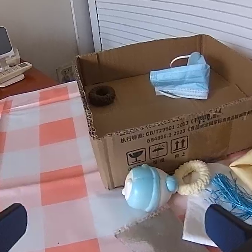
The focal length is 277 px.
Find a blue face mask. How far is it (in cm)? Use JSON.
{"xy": [182, 81], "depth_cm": 37.8}
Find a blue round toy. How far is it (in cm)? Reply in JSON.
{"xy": [145, 192], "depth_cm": 25.3}
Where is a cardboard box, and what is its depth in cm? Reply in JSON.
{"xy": [193, 133], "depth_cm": 27.9}
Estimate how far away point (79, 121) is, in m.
0.42
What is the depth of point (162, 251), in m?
0.22
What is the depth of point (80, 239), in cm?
26.0
